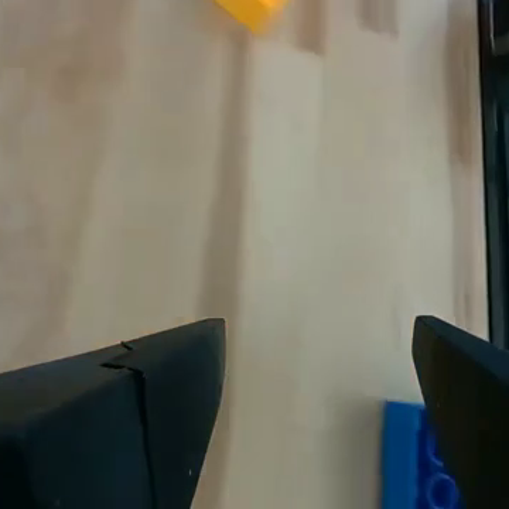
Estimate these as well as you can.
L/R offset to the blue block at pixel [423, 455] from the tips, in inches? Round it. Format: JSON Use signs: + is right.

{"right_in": 2}

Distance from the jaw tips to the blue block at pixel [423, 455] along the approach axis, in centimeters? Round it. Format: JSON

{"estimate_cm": 4}

